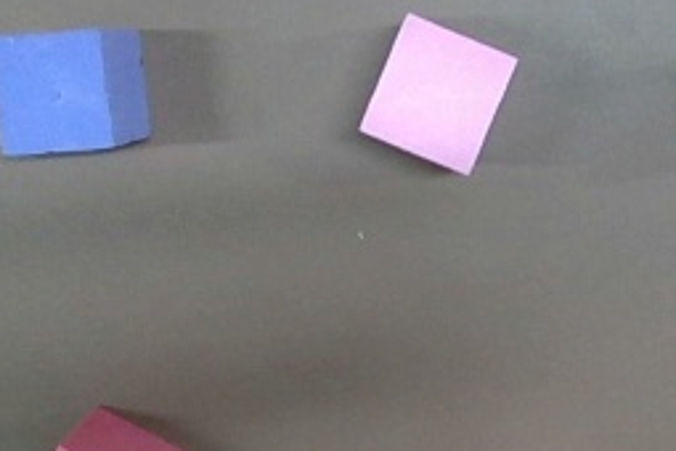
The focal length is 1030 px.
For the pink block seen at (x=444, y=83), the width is 0.057 m.
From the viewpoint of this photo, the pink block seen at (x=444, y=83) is 0.502 m away.
